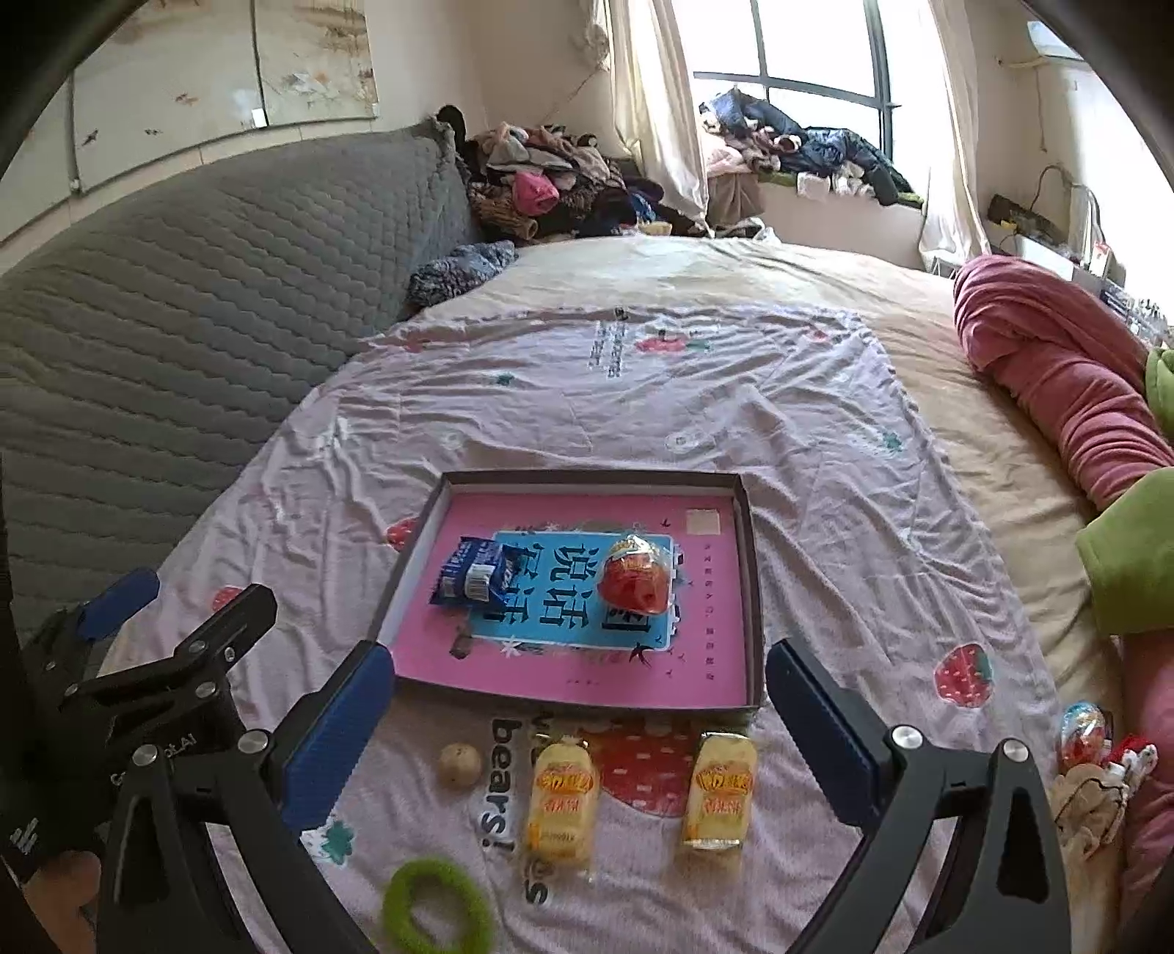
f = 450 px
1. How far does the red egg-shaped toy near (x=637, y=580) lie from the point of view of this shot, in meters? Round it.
The red egg-shaped toy near (x=637, y=580) lies at roughly 0.32 m from the camera.
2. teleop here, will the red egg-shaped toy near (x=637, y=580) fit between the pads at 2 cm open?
No.
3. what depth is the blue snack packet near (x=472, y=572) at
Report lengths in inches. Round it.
In camera coordinates, the blue snack packet near (x=472, y=572) has a depth of 15 in.
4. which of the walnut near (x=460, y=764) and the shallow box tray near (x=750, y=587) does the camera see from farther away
Ranking the walnut near (x=460, y=764) and the shallow box tray near (x=750, y=587) by depth, the farther comes out as the shallow box tray.
